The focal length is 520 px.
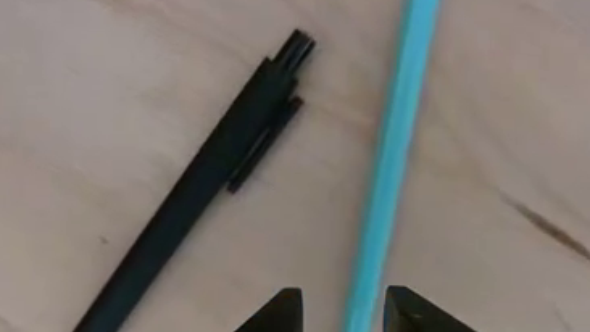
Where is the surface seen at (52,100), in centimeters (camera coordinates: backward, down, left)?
(-14.8, -1.8, 6.8)

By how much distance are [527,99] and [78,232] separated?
126mm

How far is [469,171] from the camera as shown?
5.15 inches

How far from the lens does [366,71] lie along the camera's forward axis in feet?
0.439

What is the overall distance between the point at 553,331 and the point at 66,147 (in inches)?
5.52

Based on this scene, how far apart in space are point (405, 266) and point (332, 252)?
0.019 metres

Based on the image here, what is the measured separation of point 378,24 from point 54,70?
89 mm

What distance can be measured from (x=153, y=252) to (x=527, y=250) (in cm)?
9.7

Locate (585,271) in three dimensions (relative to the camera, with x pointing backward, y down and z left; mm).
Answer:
(-128, 26, -73)

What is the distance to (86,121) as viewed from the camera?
14.6 cm

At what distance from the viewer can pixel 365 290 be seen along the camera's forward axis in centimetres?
13.4

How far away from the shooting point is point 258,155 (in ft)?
0.448

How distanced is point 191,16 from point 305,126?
0.136 ft

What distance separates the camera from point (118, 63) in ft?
0.473

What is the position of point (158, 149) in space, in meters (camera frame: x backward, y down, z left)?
(-0.144, -0.004, 0.037)

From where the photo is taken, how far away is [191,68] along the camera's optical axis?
5.55 inches

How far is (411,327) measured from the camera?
83 mm

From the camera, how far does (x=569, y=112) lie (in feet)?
0.416
